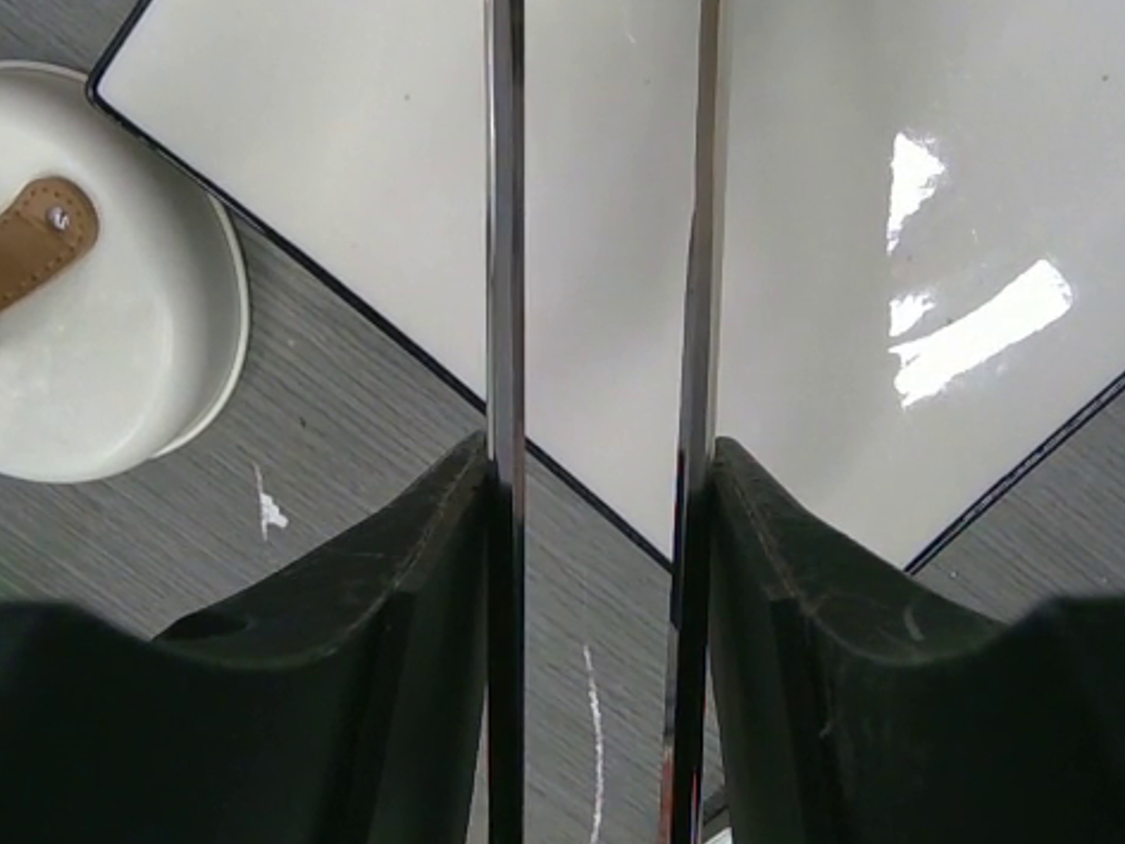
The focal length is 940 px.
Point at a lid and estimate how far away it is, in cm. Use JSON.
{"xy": [98, 361], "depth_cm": 22.8}
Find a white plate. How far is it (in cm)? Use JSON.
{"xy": [1064, 8], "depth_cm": 18.0}
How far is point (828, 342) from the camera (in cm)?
20.6
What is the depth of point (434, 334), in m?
0.219
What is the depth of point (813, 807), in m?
0.067
